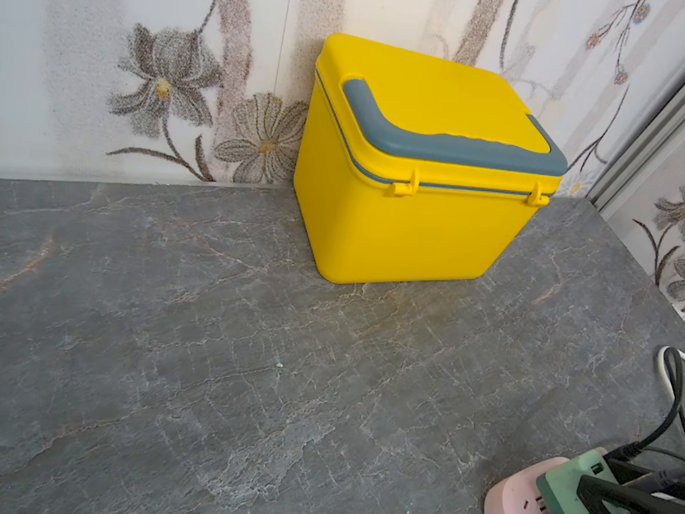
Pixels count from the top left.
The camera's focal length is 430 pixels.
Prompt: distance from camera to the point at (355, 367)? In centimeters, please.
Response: around 36.2 centimeters

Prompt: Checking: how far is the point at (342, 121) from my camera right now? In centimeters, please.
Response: around 34.3 centimeters

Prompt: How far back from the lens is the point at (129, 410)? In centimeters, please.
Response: around 28.7 centimeters

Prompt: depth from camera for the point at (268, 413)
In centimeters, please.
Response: around 31.4 centimeters

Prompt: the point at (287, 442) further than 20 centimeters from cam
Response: yes

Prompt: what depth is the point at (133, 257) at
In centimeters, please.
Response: around 36.3 centimeters

